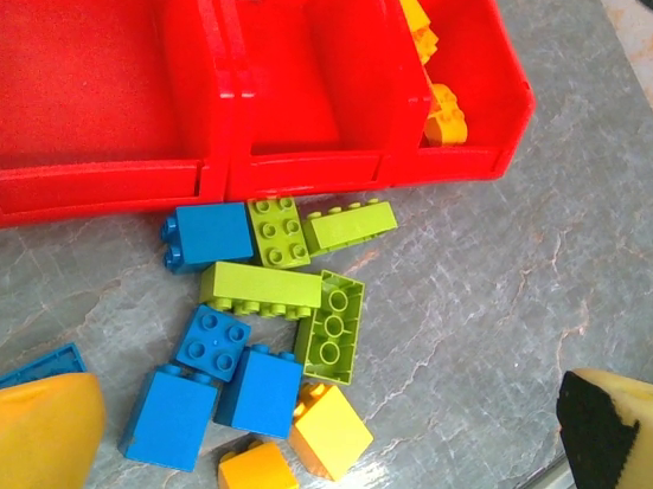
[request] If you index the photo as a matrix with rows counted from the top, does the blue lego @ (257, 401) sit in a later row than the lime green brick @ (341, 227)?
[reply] yes
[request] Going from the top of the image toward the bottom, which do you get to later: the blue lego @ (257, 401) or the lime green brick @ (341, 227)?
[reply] the blue lego
